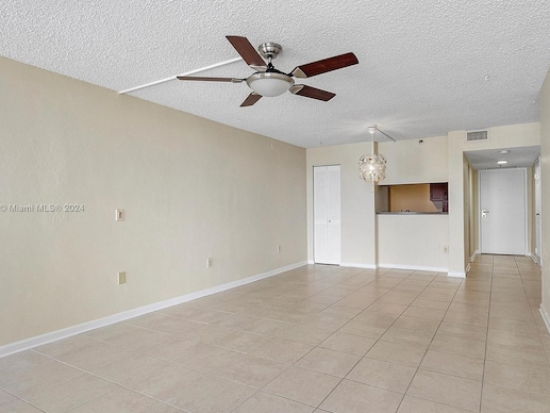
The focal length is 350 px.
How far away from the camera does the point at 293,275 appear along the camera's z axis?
6183 millimetres

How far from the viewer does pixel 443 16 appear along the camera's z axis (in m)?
2.29

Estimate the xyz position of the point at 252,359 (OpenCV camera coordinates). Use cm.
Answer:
(-17, 119, 275)

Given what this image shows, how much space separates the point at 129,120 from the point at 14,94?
1.08 meters

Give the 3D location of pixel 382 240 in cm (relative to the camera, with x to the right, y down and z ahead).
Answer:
(208, 65, 671)

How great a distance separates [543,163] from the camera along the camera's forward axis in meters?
3.49

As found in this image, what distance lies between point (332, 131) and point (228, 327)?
3575 mm

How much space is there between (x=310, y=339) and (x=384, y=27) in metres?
2.57

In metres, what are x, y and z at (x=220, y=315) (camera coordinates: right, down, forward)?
(-0.59, 1.21, 3.91)

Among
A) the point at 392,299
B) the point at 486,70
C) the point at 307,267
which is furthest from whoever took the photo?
the point at 307,267

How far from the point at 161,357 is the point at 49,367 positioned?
2.63 ft

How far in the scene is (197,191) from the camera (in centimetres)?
479

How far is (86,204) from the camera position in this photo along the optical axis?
141 inches

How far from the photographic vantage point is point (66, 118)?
134 inches

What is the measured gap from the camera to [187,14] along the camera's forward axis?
7.54 feet

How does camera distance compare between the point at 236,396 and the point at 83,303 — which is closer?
the point at 236,396

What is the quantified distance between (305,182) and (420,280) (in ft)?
9.88

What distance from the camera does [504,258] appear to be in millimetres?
7692

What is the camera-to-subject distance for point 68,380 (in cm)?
250

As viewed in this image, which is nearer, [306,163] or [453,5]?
[453,5]

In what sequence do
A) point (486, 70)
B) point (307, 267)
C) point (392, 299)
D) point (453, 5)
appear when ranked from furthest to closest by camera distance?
point (307, 267) → point (392, 299) → point (486, 70) → point (453, 5)

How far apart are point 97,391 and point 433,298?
3785 millimetres

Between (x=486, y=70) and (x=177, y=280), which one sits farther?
(x=177, y=280)
